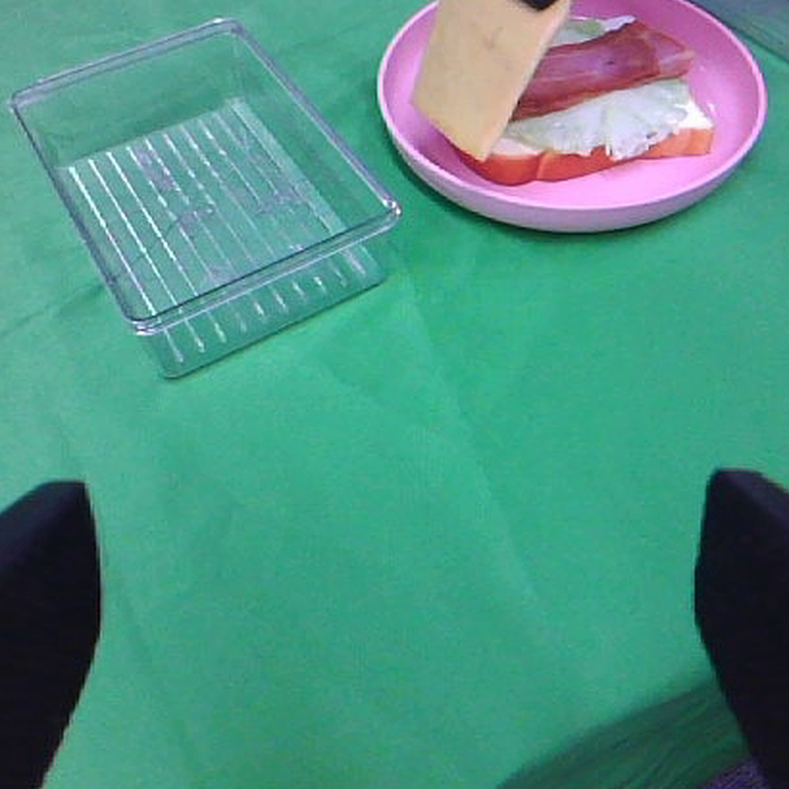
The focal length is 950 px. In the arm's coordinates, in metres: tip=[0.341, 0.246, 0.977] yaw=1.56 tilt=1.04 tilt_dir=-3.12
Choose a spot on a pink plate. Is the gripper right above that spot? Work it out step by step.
Pink plate: pixel (639, 191)
Where the gripper would land: below the image
Gap right in the image: about 0.124 m
Gap up in the image: about 0.305 m
Image right, in the arm's axes = (cos(yaw), sin(yaw)) = (cos(1.56), sin(1.56)) = (0.011, 1.000)
Image up, in the arm's axes = (-sin(yaw), cos(yaw)) = (-1.000, 0.011)
Move = gap right * image right + gap up * image up = 0.124 * (0.011, 1.000) + 0.305 * (-1.000, 0.011) = (-0.304, 0.127) m
Target = tip + move = (0.341, 0.246) + (-0.304, 0.127) = (0.037, 0.373) m
Distance to move = sqrt((-0.304)^2 + 0.127^2) = 0.329 m
Lined up (within 0.02 m)? 0.329 >= 0.02, so no
